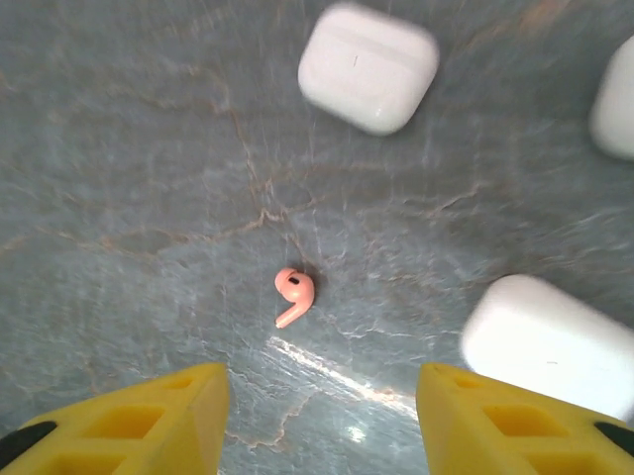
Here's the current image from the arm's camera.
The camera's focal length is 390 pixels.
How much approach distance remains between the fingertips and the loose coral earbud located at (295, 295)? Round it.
9 centimeters.
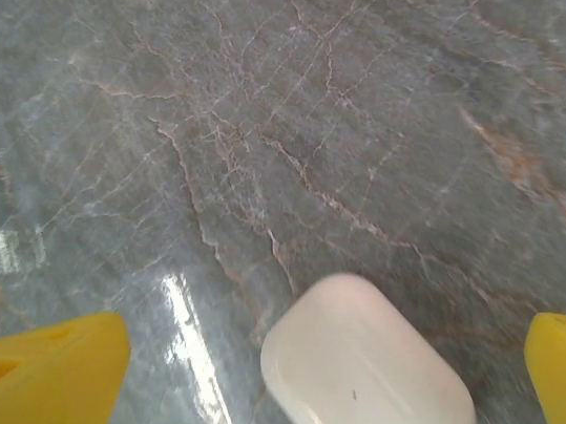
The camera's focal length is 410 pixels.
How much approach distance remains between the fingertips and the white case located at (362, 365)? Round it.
1 centimeter.
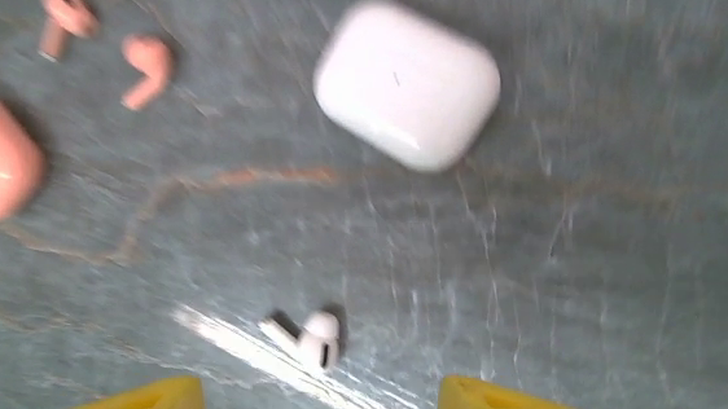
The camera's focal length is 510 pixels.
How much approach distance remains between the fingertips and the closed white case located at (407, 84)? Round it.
10 centimeters.
